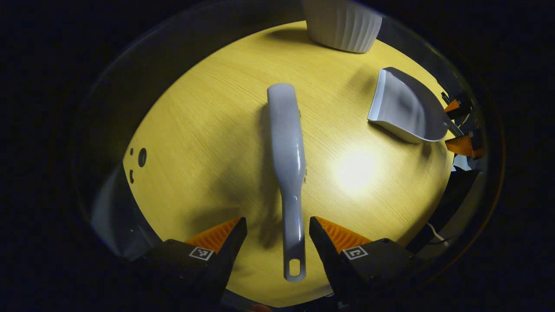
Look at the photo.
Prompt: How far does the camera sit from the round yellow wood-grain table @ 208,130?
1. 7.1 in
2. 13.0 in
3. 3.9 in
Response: 1

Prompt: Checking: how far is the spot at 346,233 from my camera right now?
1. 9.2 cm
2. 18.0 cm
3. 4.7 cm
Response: 1

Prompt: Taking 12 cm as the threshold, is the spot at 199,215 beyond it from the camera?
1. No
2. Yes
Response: 2

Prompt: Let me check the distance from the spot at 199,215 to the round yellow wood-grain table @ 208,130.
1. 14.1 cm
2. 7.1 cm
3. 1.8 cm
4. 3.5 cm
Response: 1

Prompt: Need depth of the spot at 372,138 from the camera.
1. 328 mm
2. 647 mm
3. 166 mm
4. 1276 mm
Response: 3

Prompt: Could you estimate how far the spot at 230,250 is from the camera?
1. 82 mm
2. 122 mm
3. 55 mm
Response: 1

